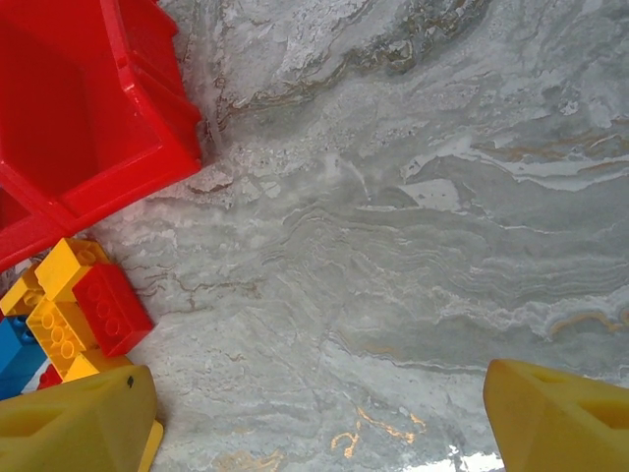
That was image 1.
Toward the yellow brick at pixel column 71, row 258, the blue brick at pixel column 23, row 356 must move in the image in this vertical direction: up.
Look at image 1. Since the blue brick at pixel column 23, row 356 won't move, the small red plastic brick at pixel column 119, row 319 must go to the left in the image to meet it.
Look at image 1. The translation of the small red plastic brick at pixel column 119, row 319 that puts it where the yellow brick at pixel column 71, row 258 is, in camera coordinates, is 4.2 centimeters left, 4.4 centimeters up and 1.1 centimeters forward.
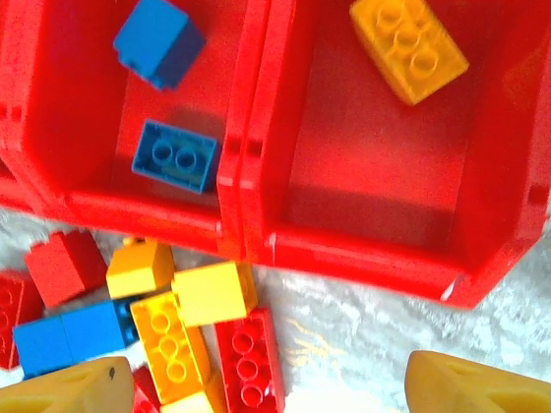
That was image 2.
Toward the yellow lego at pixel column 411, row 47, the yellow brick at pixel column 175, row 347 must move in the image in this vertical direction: up.
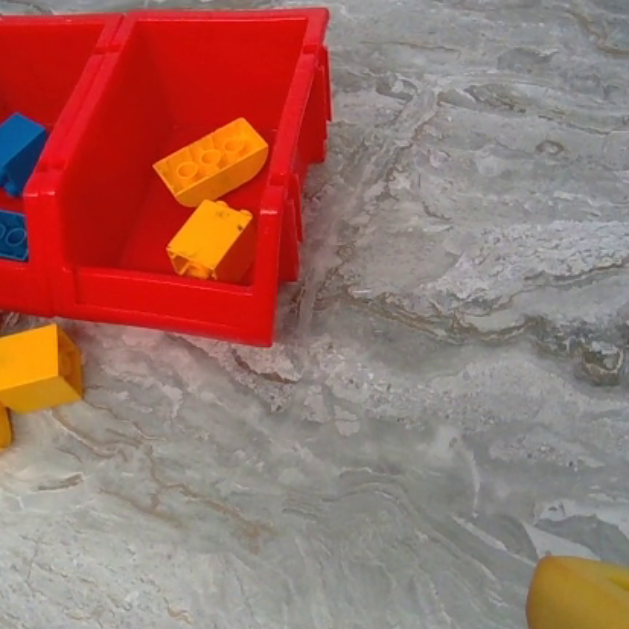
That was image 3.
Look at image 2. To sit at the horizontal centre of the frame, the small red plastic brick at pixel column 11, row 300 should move right.
